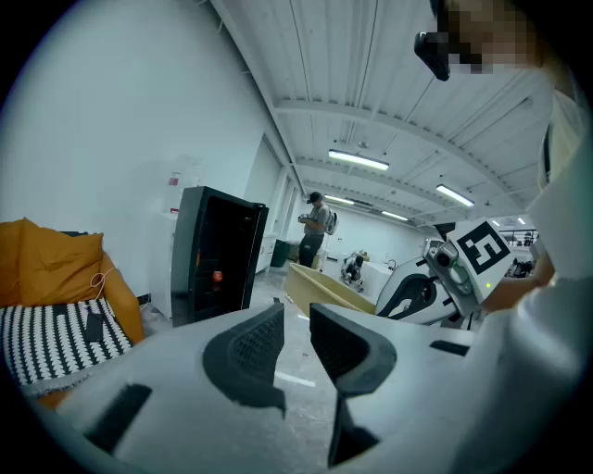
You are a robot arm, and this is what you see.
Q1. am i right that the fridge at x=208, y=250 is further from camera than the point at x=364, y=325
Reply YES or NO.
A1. YES.

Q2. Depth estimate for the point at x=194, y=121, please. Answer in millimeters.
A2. 865 mm.

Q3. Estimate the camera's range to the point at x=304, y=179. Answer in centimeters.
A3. 491 cm.

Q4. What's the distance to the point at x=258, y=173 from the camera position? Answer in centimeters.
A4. 268 cm.

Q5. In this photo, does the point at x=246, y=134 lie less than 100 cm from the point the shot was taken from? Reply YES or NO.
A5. NO.

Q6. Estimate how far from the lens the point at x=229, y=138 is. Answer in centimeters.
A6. 138 cm.

